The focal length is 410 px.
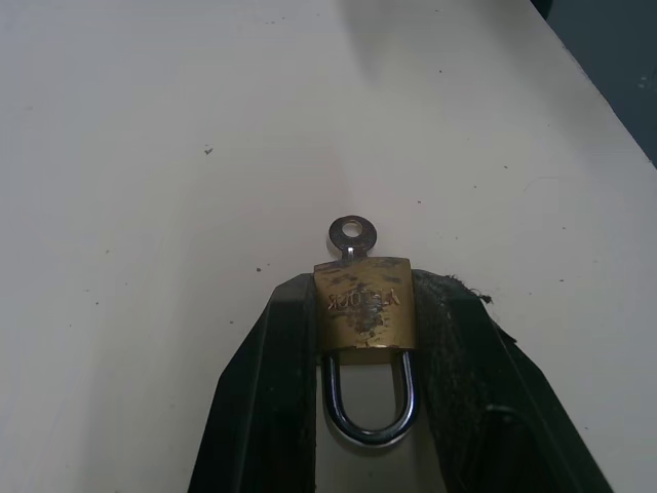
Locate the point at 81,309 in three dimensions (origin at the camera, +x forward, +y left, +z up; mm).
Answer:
(105, 65, -16)

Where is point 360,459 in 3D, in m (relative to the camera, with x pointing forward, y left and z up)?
(0.085, -0.007, -0.045)

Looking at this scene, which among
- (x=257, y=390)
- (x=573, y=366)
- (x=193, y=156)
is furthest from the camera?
(x=193, y=156)

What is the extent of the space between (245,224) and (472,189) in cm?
6.8

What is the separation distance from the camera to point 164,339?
0.327 ft

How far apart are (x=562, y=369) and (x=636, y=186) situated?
0.07 m

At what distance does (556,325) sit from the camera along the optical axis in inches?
3.92

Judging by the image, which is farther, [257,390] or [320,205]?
[320,205]

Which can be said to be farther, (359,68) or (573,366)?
(359,68)

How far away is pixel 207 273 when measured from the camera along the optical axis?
10.9 cm

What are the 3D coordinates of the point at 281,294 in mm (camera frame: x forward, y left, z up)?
(83, 10, -10)

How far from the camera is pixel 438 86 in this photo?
144mm

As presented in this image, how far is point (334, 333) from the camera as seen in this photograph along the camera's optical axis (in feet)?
0.28

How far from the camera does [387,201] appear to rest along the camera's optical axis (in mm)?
120

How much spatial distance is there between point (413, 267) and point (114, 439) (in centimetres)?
8.3

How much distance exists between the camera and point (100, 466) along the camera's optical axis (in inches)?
3.38

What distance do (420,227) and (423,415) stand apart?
0.05 meters

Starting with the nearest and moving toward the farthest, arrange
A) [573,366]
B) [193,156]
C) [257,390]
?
1. [257,390]
2. [573,366]
3. [193,156]

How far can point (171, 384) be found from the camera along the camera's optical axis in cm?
9.4

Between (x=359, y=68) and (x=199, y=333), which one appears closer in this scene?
(x=199, y=333)

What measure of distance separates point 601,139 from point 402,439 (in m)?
0.11

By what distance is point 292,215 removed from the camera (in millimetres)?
118
